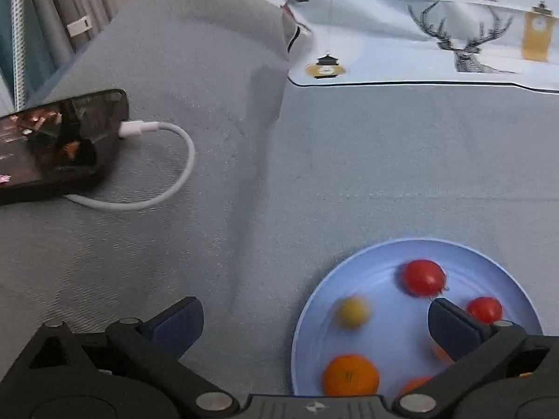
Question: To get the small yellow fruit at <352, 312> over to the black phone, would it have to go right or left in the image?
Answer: Left

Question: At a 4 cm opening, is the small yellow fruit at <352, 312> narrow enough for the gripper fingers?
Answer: Yes

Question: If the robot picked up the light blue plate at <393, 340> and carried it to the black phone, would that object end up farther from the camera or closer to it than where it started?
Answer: Closer

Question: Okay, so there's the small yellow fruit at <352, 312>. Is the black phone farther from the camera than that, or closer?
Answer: Closer

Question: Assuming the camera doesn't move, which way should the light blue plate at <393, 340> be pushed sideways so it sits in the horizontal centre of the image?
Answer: Left

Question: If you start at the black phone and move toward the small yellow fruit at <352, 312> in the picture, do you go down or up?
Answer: Down

